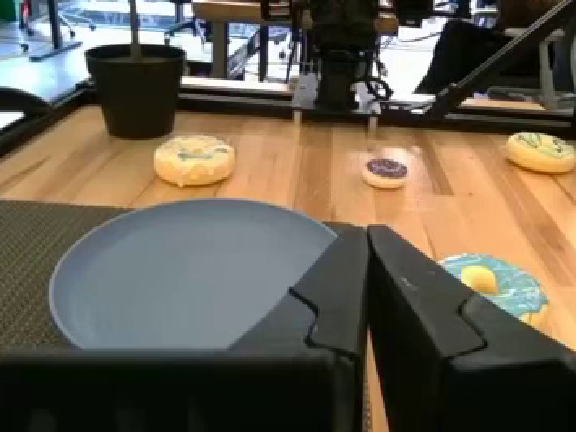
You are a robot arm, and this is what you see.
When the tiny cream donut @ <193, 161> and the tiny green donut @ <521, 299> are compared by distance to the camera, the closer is the tiny green donut.
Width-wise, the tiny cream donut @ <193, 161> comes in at 8.1 cm.
